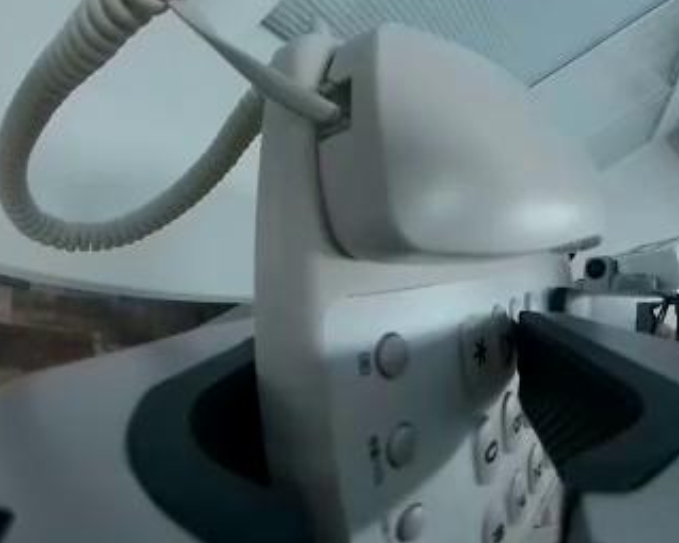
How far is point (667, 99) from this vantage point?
52.79 inches

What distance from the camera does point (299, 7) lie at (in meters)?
0.58

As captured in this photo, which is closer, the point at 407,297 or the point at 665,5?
the point at 407,297

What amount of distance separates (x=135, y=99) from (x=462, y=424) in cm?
41.5

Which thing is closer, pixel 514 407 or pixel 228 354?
pixel 228 354

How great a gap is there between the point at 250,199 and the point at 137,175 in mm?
143

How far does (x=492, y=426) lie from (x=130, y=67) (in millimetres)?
462

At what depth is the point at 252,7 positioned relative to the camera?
14.69 inches

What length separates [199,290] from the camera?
1.058ft

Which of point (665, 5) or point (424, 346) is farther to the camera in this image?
point (665, 5)

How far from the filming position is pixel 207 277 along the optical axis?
33.4 cm

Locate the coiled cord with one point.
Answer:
(58, 156)

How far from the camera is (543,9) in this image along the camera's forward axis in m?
0.62

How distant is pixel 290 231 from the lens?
5.7 centimetres

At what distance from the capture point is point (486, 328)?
85mm

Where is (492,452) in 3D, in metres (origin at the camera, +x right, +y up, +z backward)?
(0.042, -0.058, -0.090)

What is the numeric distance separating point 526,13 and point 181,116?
989 mm

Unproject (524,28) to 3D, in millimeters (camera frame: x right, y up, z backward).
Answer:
(566, 746, -695)

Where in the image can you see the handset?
(443, 147)
